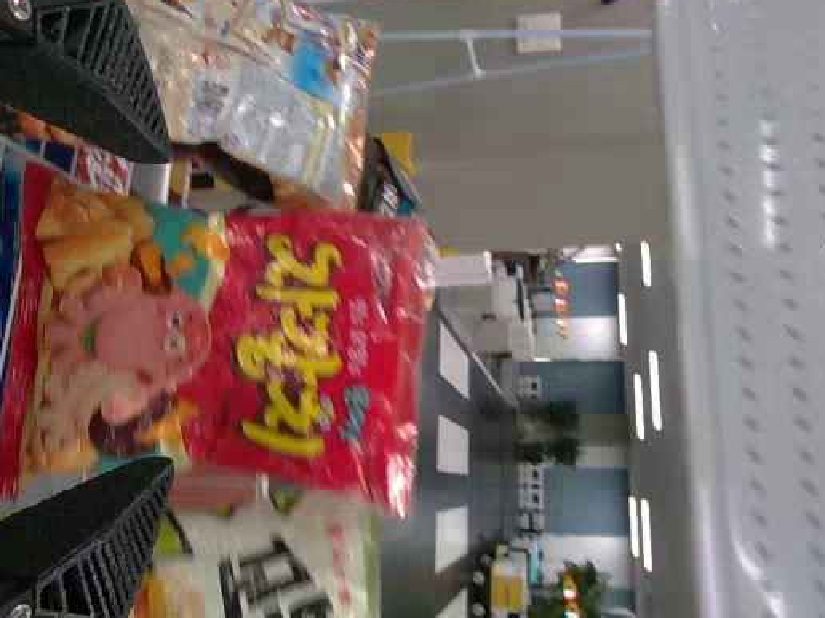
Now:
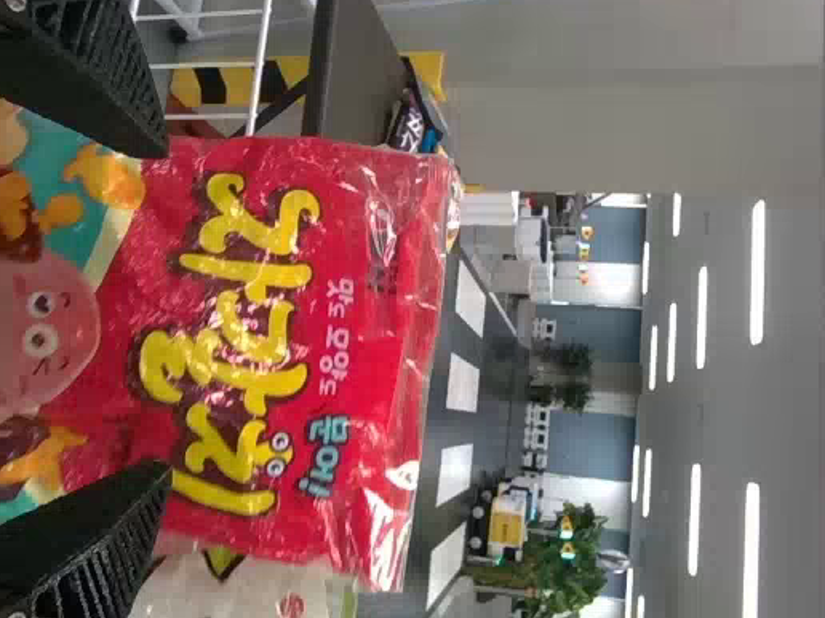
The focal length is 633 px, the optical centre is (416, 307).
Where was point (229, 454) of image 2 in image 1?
[294, 413]
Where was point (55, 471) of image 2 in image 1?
[178, 431]
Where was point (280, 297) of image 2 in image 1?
[320, 312]
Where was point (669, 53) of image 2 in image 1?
[611, 122]
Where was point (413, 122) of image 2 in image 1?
[388, 194]
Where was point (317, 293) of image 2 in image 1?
[343, 309]
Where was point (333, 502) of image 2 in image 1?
[362, 445]
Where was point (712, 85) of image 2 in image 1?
[652, 147]
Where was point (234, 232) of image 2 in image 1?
[287, 272]
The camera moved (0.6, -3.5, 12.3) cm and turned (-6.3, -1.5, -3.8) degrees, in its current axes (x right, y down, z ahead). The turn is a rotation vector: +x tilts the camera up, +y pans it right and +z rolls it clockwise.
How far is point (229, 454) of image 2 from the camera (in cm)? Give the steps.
Match in image 1: (294, 413)
Lens distortion: small
With the camera's turn undone = (294, 413) rotated by (6.3, 1.5, 3.8) degrees = (308, 335)
Shift in y = 335 - 454 = -119 px
Pixels from centre = 335 - 307 = 28 px
Depth = (focal length * move down - pixels from centre * move ahead) / shift = (633 * (-3.5) - 28 * 12.3) / (-119) = (-2215.5 - 344.4) / (-119) = -2559.9 / (-119) = 21.5 cm
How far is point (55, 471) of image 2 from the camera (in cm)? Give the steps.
Match in image 1: (178, 431)
Lens distortion: small
With the camera's turn undone = (178, 431) rotated by (6.3, 1.5, 3.8) degrees = (195, 344)
Shift in x = 195 - 55 = 140 px
Pixels from centre = 195 - 416 = -221 px
Depth = (focal length * move right - pixels from centre * move ahead) / shift = (633 * 0.6 - (-221) * 12.3) / 140 = (379.8 - (-2718.3)) / 140 = 3098.1 / 140 = 22.1 cm
